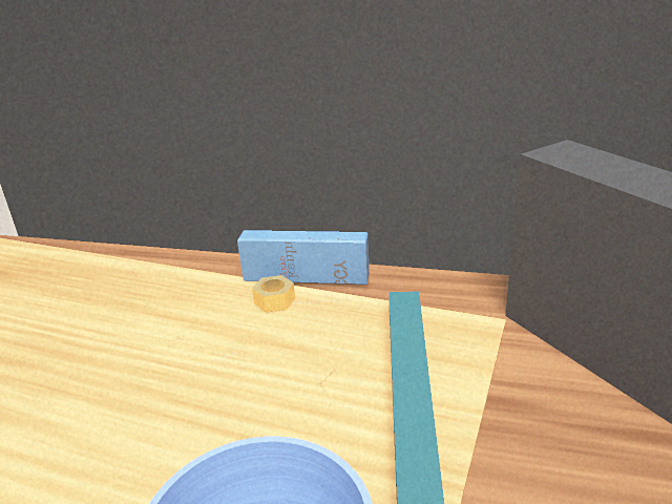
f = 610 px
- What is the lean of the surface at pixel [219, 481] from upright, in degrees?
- 8 deg
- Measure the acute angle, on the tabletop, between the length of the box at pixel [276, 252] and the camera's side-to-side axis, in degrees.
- 8 deg
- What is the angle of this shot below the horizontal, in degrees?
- 29 deg
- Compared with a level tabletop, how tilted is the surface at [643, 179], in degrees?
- 0 deg
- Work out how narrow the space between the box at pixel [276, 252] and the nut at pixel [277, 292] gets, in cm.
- 0.7 centimetres
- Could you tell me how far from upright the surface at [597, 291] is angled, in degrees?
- 0 deg
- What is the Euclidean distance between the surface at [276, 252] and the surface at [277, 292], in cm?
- 2.3 centimetres
